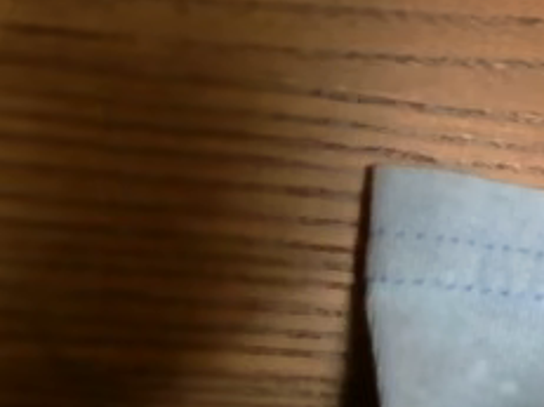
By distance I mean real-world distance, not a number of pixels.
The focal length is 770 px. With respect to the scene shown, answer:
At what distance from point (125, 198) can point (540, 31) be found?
0.203 ft

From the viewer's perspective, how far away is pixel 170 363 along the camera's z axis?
105 mm

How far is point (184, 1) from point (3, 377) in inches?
2.15

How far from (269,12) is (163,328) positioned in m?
0.045

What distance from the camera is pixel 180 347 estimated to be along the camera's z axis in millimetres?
105

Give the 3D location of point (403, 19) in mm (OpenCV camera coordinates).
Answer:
(19, -26, 106)

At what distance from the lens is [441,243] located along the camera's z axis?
0.339 ft

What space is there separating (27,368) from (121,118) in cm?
3.5

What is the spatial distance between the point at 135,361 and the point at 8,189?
0.028m

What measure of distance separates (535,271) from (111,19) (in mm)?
67

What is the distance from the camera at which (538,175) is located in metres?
0.105

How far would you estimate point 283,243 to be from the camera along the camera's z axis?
0.346 feet

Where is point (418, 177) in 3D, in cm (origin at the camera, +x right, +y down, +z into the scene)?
(2.0, -0.4, 10.4)

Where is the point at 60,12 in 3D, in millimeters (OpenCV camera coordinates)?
(-27, -25, 107)

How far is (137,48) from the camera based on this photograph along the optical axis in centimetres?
10.6

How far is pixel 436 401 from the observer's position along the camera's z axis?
3.98 inches

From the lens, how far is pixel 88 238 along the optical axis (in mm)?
106

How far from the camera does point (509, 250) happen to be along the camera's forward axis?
10.3cm
